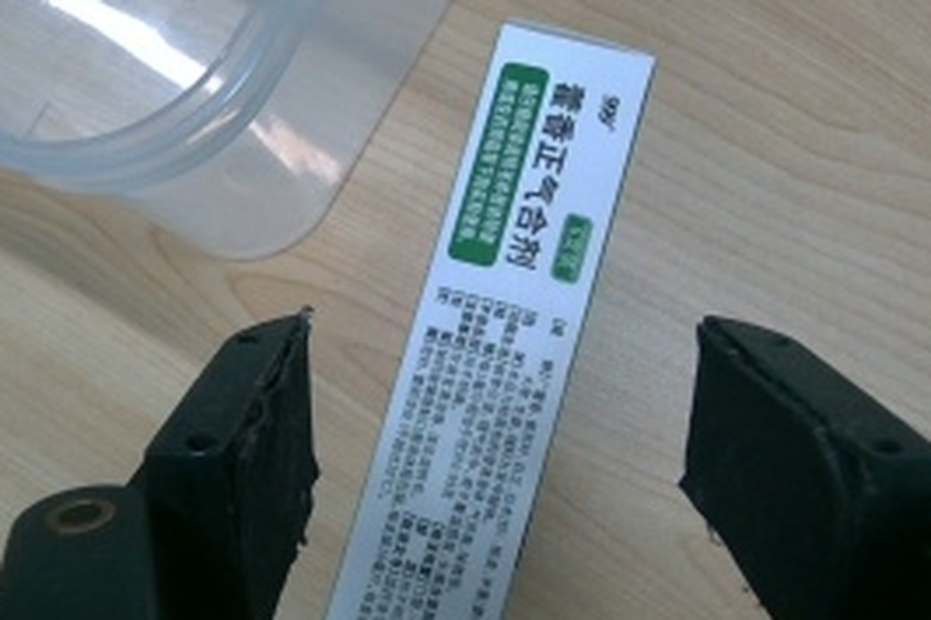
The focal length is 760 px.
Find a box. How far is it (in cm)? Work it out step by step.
Location: (484, 390)
Edge pixels: (396, 376), (554, 422)
Size in pixels = √((554 − 396)² + (422 − 376)²) = 165 px
Real size ≈ 2.7 cm
Distance from the camera = focal length × real size / size in pixels = 760 × 2.7 / 165 = 12.4 cm
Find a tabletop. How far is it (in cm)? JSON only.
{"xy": [918, 113], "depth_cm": 22.2}
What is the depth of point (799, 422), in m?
0.077
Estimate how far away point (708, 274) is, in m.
0.219
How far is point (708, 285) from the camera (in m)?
0.218
